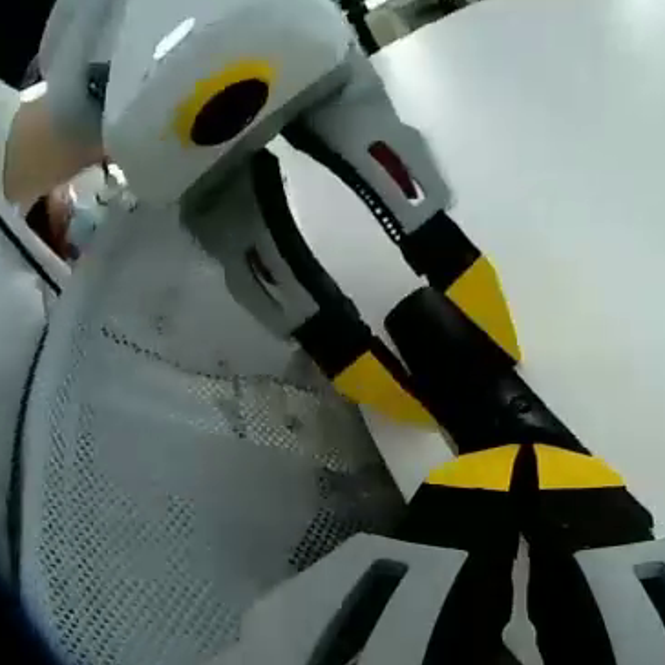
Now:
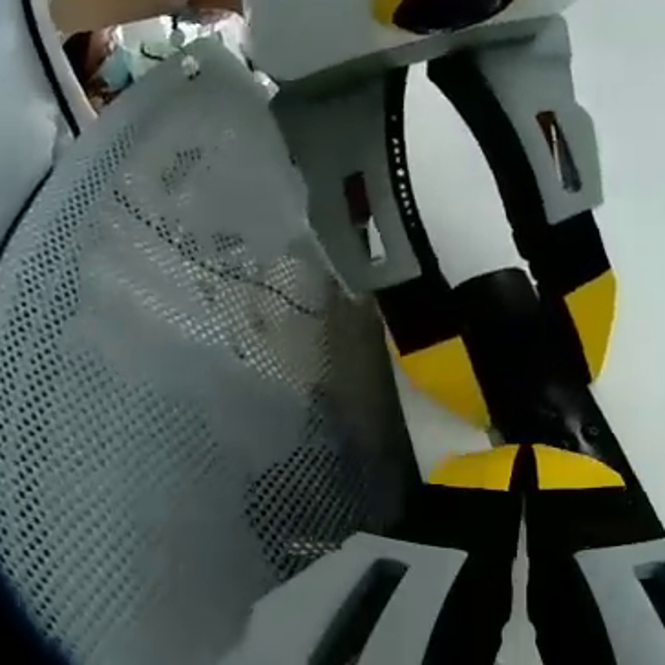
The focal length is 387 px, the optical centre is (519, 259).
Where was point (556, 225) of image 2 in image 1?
[413, 233]
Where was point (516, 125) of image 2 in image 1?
[353, 163]
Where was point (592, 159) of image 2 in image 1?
[430, 166]
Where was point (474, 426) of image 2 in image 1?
[426, 430]
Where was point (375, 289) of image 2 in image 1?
[292, 332]
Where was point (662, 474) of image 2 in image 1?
[617, 435]
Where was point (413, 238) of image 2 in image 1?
[306, 281]
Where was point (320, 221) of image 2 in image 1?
[238, 293]
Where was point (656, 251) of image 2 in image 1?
[570, 222]
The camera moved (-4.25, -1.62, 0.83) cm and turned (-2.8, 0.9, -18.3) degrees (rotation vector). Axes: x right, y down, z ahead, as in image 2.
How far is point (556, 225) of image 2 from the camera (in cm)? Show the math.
Same point in image 1: (413, 233)
Lens distortion: small
With the camera's turn undone = (413, 233) rotated by (2.8, -0.9, 18.3) degrees = (423, 181)
Shift in x = 423 − 556 = -133 px
Pixels from centre = 423 − 519 = -96 px
Depth = (focal length × move right − pixels from centre × move ahead) ÷ shift = (387 × (-4.25) − (-96) × 0.83) ÷ (-133) = (-1644.75 − (-79.68)) ÷ (-133) = -1565.07 ÷ (-133) = 11.8 cm
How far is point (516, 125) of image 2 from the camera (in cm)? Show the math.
Same point in image 1: (353, 163)
Lens distortion: too large to triangulate
Estimated depth ≈ 11.0 cm
